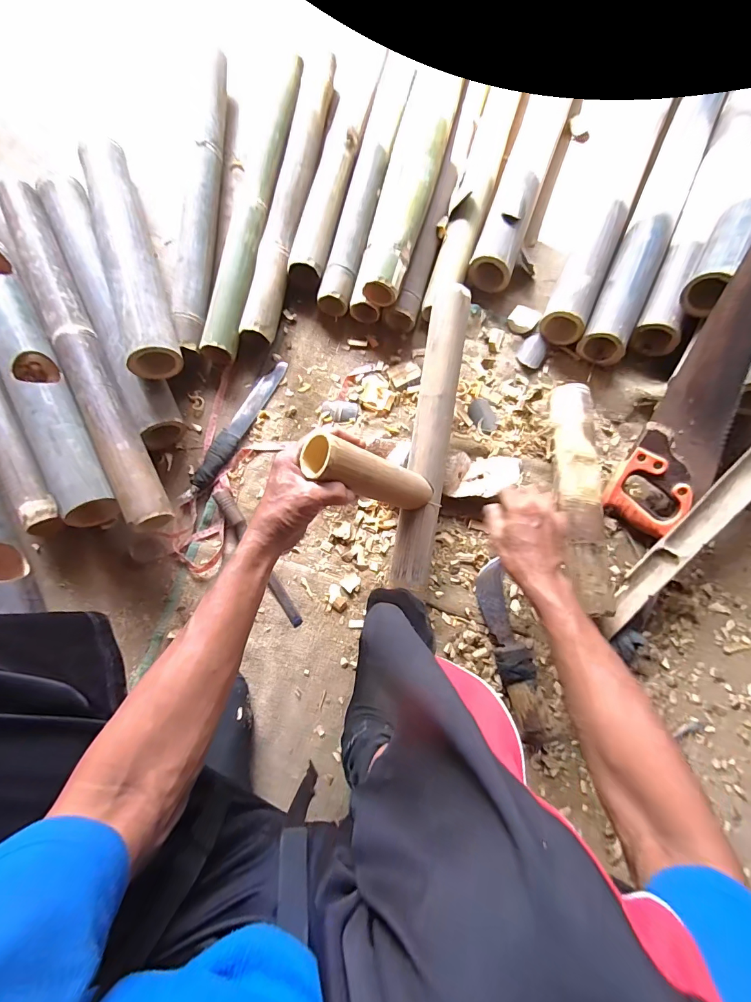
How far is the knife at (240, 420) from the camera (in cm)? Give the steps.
Opposite edges: (283, 361), (192, 492)
Actual size parallel to the image plane ~ 26.8 cm
Size in the image = sqrt((283 - 192)**2 + (492 - 361)**2) = 160 px
Focal length ~ 400 px
Distance from the camera = focal length * actual size / size in the image = 400 * 26.8 / 160 = 67.0 cm
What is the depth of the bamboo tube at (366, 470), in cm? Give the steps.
Opposite edges: (300, 451), (432, 495)
Actual size parallel to the image plane ~ 17.1 cm
Size in the image = sqrt((432 - 300)**2 + (495 - 451)**2) = 139 px
Distance from the camera = focal length * actual size / size in the image = 400 * 17.1 / 139 = 49.2 cm
